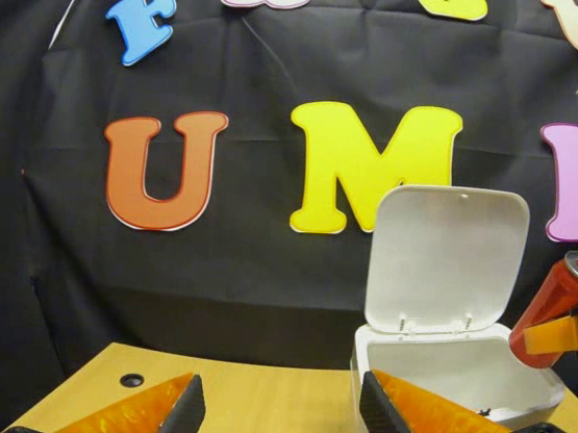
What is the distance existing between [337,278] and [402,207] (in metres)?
0.337

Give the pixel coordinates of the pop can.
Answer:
[556,303]

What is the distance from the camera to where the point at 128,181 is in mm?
642

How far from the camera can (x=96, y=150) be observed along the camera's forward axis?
2.100ft

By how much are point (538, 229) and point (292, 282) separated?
53.0cm

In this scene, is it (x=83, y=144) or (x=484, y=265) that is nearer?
(x=484, y=265)

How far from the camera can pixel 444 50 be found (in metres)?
0.573

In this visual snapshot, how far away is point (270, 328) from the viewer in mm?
653

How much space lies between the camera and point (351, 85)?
594 mm

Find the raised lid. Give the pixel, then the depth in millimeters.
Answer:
[447,258], 338 millimeters

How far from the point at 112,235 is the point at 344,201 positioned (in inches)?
19.47

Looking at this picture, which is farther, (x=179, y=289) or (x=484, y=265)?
(x=179, y=289)

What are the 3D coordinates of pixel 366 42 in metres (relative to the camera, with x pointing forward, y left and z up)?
(0.582, -0.154, 0.407)

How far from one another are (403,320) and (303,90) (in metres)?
0.495

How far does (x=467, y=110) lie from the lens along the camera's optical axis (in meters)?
0.588

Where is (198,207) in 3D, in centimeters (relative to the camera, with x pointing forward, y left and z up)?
(63.9, 17.8, 2.2)

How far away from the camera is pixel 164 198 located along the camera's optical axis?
64.2cm

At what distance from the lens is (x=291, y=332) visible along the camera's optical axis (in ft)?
2.138
